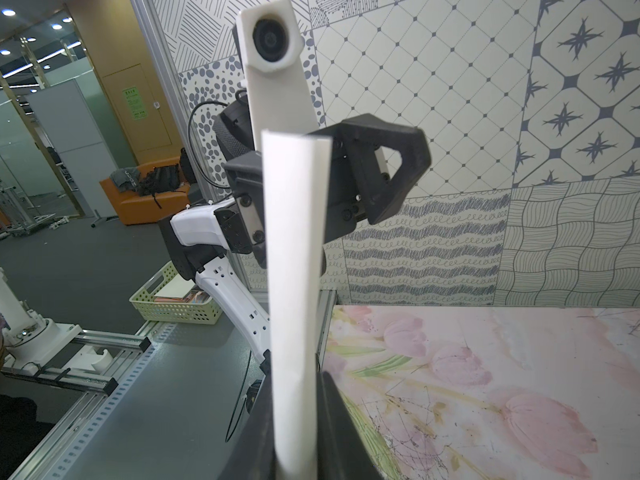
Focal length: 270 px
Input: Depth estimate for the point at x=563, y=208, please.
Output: Roughly 59.1cm.
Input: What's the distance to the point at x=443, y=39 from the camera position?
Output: About 48.3cm from the camera.
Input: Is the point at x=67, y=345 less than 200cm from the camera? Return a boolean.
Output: True
